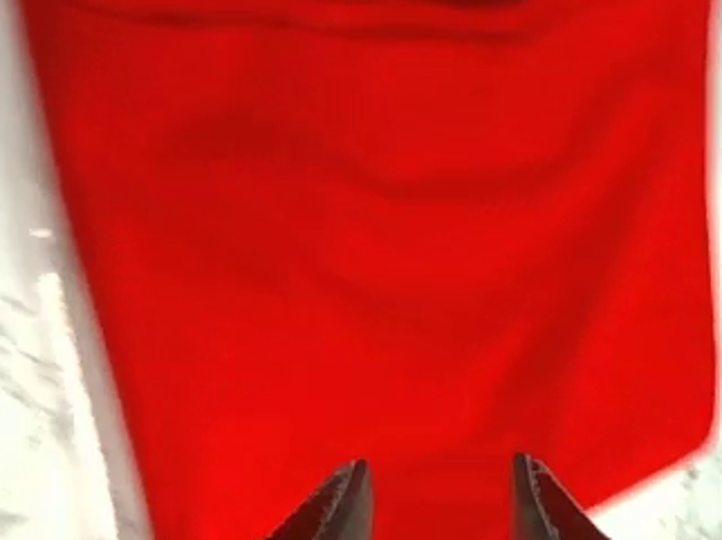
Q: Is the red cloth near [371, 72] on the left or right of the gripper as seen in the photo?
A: I'm going with left.
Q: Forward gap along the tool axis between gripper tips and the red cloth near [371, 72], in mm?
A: The red cloth near [371, 72] is 131 millimetres ahead.
